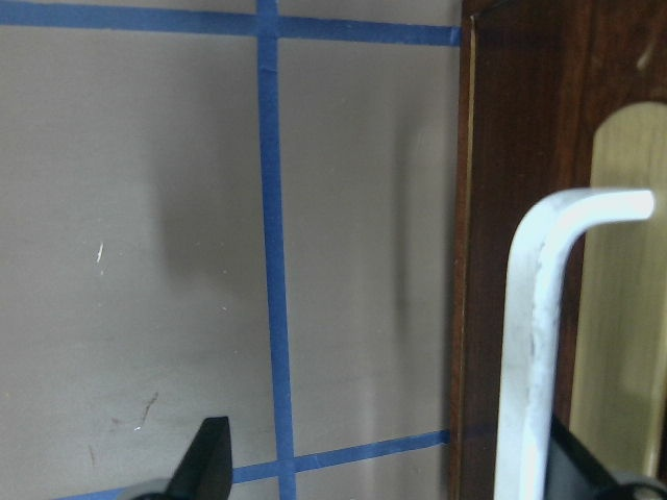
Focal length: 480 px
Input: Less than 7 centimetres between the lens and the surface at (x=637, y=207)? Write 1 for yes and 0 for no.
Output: 0
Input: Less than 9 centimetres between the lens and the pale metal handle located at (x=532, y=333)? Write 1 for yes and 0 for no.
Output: 0
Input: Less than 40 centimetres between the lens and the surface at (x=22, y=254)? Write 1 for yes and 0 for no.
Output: 1
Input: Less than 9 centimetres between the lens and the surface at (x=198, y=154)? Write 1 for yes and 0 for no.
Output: 0
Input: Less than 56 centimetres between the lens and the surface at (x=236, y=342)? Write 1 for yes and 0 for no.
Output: 1
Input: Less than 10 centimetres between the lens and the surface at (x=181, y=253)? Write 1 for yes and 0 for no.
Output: 0
